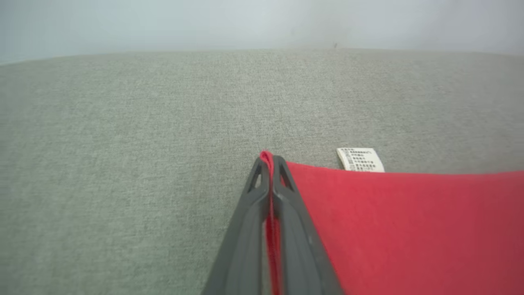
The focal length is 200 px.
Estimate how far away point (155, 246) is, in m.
0.097
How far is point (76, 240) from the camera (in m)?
0.095
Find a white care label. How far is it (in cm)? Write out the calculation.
Position in the image: (360, 159)
Endpoints: (339, 158), (381, 160)
Size in pixels = sqrt((381 - 339)**2 + (160 - 158)**2) = 42 px
True size ~ 2.9 cm
Distance = focal length * true size / size in pixels = 200 * 2.9 / 42 = 13.8 cm
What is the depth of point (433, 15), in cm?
35.3
